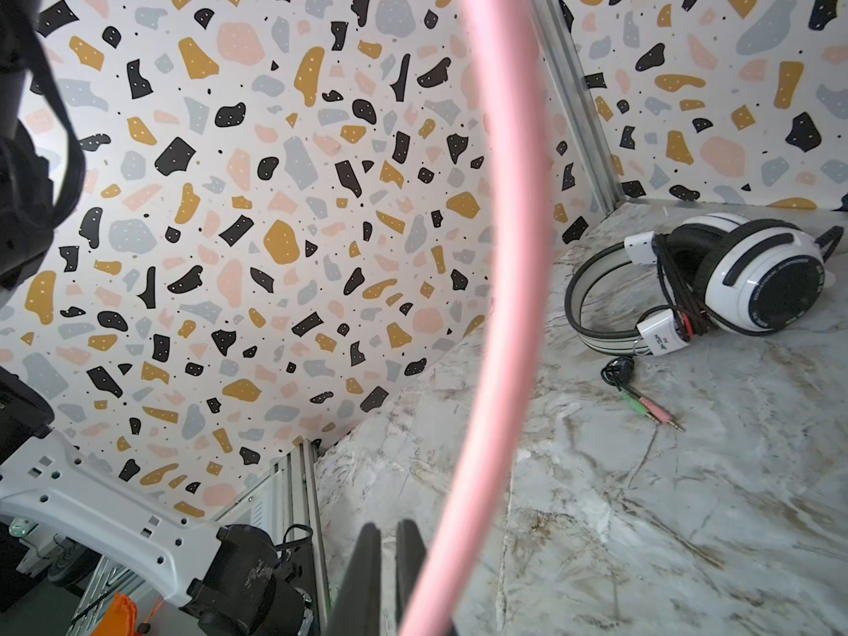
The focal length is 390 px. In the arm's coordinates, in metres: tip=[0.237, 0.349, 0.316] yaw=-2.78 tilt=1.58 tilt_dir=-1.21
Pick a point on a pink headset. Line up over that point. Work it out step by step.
Pink headset: pixel (502, 30)
Going straight down, the gripper lands: below the image
Gap right in the image ~ 0.063 m
Gap up in the image ~ -0.006 m, after correcting for the viewing angle (in raw pixels, the point is above the landing spot)
Image right, in the arm's axes = (cos(yaw), sin(yaw)) = (cos(-2.78), sin(-2.78)) = (-0.935, -0.354)
Image up, in the arm's axes = (-sin(yaw), cos(yaw)) = (0.354, -0.935)
Move = gap right * image right + gap up * image up = 0.063 * (-0.935, -0.354) + (-0.006) * (0.354, -0.935) = (-0.061, -0.017) m
Goal = tip + move = (0.237, 0.349) + (-0.061, -0.017) = (0.176, 0.332) m
Distance to move = sqrt((-0.061)**2 + (-0.017)**2) = 0.063 m
Lined up before moving (within 0.02 m)? 0.063 >= 0.02, so no
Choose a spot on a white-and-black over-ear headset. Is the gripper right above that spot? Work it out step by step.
White-and-black over-ear headset: pixel (739, 270)
Going straight down, the gripper lands: below the image
Gap right in the image ~ 0.259 m
Gap up in the image ~ 0.268 m
Image right, in the arm's axes = (cos(yaw), sin(yaw)) = (cos(-2.78), sin(-2.78)) = (-0.935, -0.354)
Image up, in the arm's axes = (-sin(yaw), cos(yaw)) = (0.354, -0.935)
Move = gap right * image right + gap up * image up = 0.259 * (-0.935, -0.354) + 0.268 * (0.354, -0.935) = (-0.147, -0.342) m
Goal = tip + move = (0.237, 0.349) + (-0.147, -0.342) = (0.090, 0.007) m
Distance to move = sqrt((-0.147)**2 + (-0.342)**2) = 0.372 m
Lined up (within 0.02 m)? 0.372 >= 0.02, so no
